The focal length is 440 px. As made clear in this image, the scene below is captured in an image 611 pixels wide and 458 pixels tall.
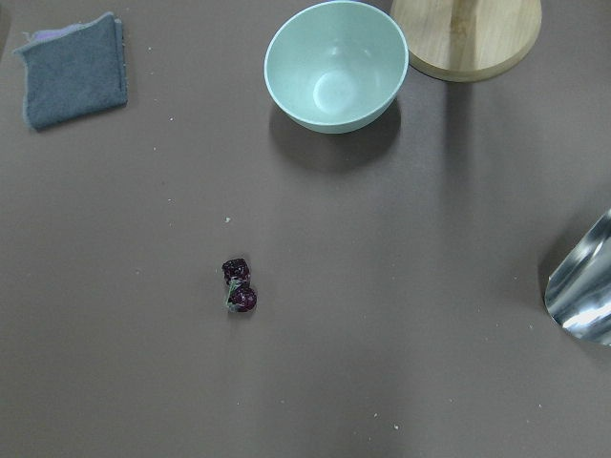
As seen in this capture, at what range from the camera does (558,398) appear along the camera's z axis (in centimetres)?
35.7

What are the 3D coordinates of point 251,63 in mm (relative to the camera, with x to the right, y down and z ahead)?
(-61, -182, 490)

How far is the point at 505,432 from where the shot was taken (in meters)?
0.357

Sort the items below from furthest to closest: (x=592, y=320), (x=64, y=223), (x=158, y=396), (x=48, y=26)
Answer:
(x=48, y=26), (x=64, y=223), (x=158, y=396), (x=592, y=320)

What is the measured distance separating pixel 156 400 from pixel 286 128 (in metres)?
0.296

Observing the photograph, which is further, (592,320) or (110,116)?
(110,116)

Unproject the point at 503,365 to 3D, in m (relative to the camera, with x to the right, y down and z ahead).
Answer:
(0.165, 0.116, 0.370)

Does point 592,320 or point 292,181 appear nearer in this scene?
point 592,320

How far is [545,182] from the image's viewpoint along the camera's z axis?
40.3 centimetres

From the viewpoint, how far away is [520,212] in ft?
1.311

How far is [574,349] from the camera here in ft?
1.193

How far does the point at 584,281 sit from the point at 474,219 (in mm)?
100

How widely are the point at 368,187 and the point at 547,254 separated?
0.169m

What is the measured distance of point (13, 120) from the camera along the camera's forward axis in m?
0.527

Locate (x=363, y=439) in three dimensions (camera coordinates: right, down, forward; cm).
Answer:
(4.8, 17.9, 37.4)

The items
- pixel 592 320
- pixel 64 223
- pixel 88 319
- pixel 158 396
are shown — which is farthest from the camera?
pixel 64 223

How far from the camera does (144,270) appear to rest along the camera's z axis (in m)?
0.448

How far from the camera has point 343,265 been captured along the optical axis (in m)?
0.415

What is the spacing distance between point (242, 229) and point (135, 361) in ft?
0.536

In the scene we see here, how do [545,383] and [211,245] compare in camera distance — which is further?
[211,245]

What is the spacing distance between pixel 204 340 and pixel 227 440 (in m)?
0.091

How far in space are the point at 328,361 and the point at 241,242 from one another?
0.141 m

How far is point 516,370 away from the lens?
36.7 centimetres
